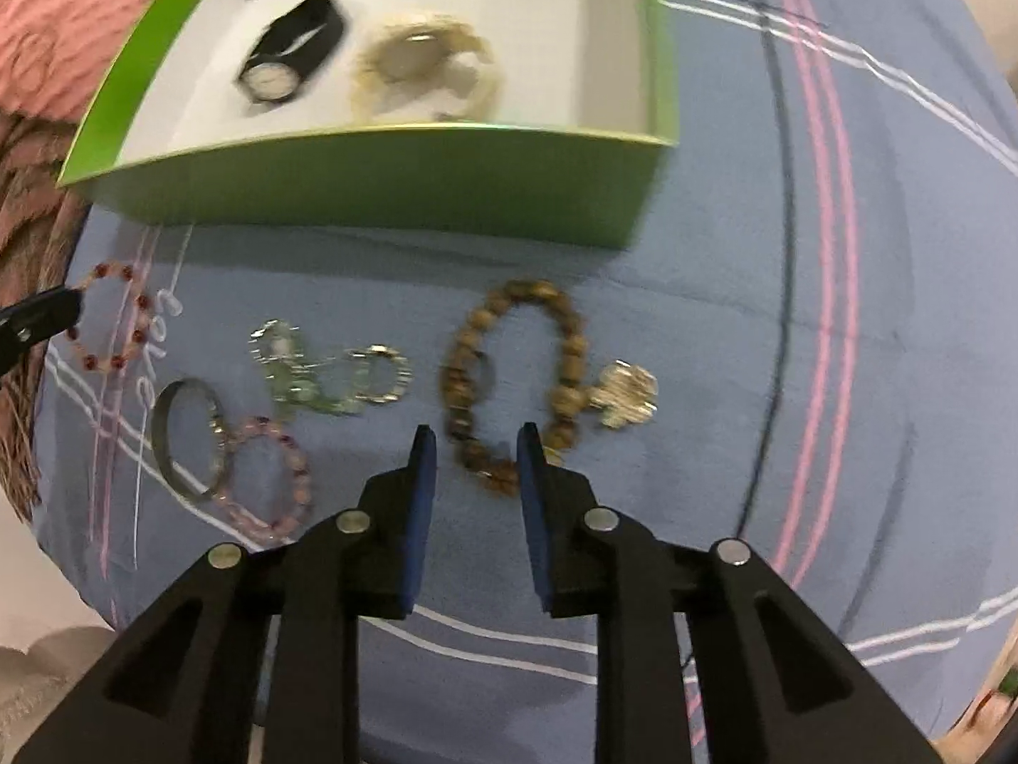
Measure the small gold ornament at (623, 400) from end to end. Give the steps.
True size ≈ 2.2 cm
Edge pixels: (615, 428), (635, 365)
Size in the image = sqrt((635 - 615)^2 + (428 - 365)^2) = 66 px
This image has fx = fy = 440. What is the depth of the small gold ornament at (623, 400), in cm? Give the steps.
Distance from the camera = focal length * true size / size in the image = 440 * 2.2 / 66 = 14.7 cm
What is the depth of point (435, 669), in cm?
14.2
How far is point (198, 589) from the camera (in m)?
0.054
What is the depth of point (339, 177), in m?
0.130
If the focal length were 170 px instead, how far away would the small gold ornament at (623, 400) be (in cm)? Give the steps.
Distance from the camera = focal length * true size / size in the image = 170 * 2.2 / 66 = 5.7 cm
